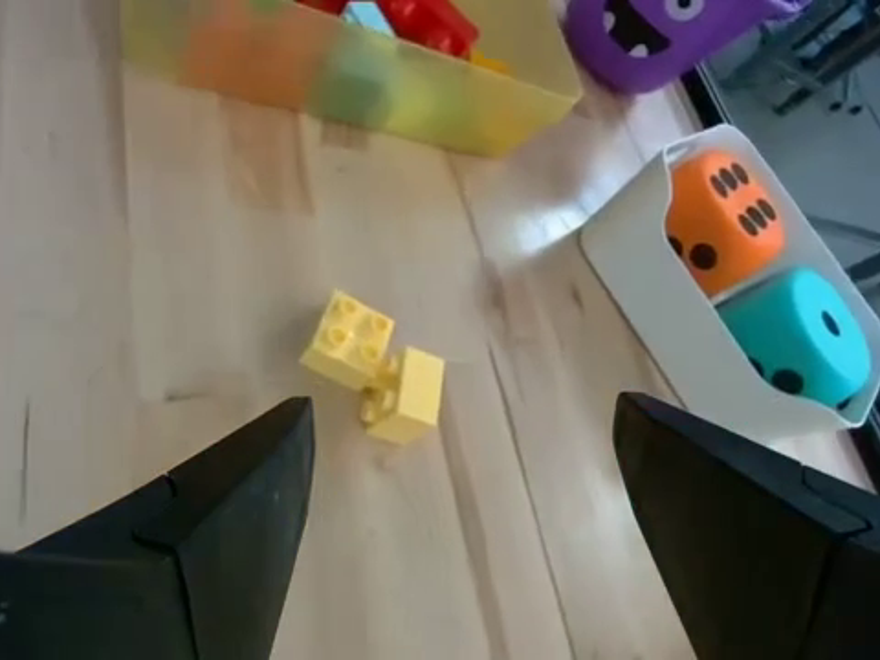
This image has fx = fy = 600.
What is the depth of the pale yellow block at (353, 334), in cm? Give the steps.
True span ≈ 3.4 cm
Opposite edges: (332, 378), (367, 307)
Span in pixels = √((367 − 332)² + (378 − 307)²) = 79 px
Depth = focal length × true span / span in pixels = 600 × 3.4 / 79 = 25.8 cm
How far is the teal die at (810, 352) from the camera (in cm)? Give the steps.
True span ≈ 8.4 cm
Opposite edges: (766, 283), (845, 406)
Span in pixels = √((845 − 766)² + (406 − 283)²) = 146 px
Depth = focal length × true span / span in pixels = 600 × 8.4 / 146 = 34.5 cm
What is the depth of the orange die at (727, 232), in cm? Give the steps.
True span ≈ 7.9 cm
Opposite edges: (682, 164), (754, 272)
Span in pixels = √((754 − 682)² + (272 − 164)²) = 130 px
Depth = focal length × true span / span in pixels = 600 × 7.9 / 130 = 36.5 cm
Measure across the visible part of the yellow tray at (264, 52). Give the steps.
True span ≈ 23.5 cm
Opposite edges: (167, 77), (578, 77)
Span in pixels = 578 − 167 = 411 px
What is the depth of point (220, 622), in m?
0.067
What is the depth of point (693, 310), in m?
0.357
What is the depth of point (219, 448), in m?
0.083
